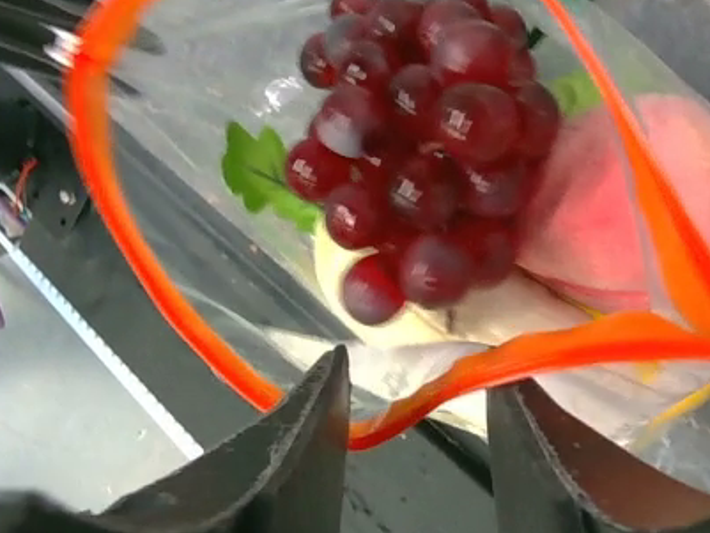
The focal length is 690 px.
Input: What is the distance between the camera and point (82, 29) (m)?
Output: 0.223 meters
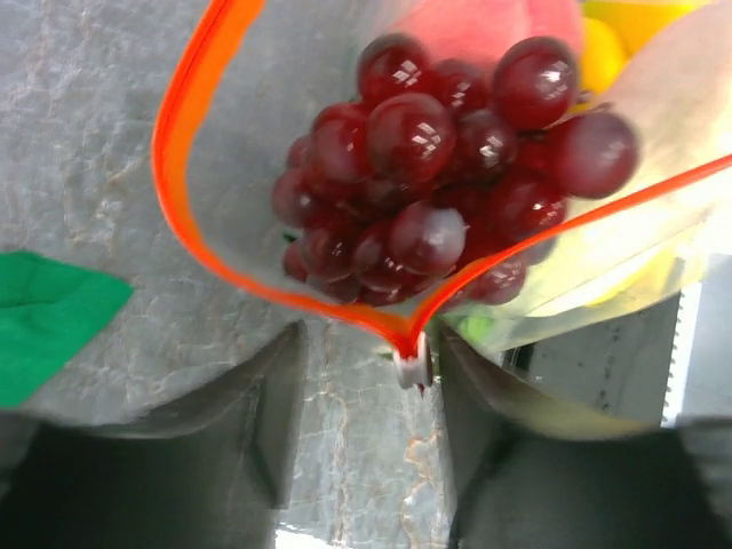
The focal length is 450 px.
Input: What is the distance between the camera and point (699, 161) (m)?
Output: 0.104 meters
